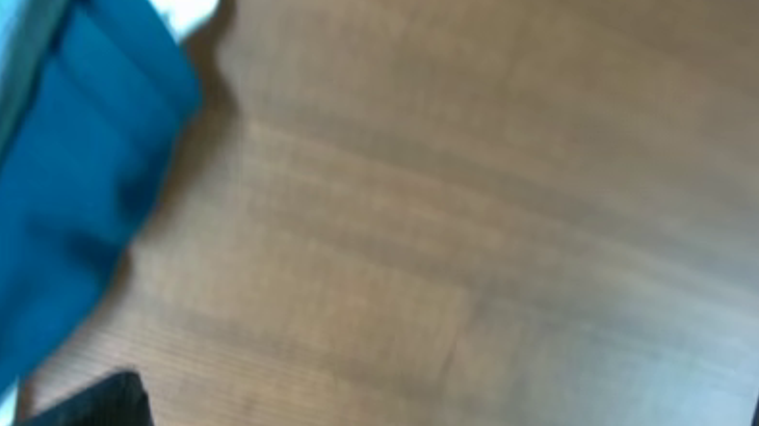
[request] In which direction and by how much should the end effector translate sideways to align with the blue garment seen at 116,95, in m? No need to be exact.
[reply] left by 0.12
[request] From the fingertips, how far forward (along the gripper axis) is the blue garment seen at 116,95, in m? No need to be exact. Number only.
[reply] 0.13
